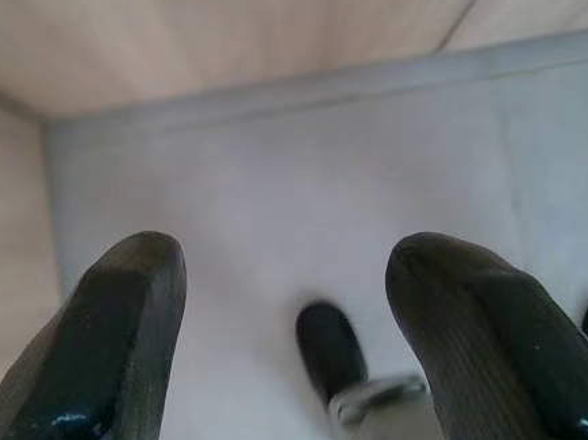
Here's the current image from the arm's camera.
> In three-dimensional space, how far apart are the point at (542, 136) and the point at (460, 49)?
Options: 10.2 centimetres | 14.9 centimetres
14.9 centimetres
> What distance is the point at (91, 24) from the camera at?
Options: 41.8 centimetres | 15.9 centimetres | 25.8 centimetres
41.8 centimetres
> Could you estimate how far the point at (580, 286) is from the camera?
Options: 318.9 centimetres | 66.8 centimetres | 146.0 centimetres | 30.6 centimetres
66.8 centimetres
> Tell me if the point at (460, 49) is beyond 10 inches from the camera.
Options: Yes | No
Yes
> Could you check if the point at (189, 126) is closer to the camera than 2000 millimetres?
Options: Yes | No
Yes
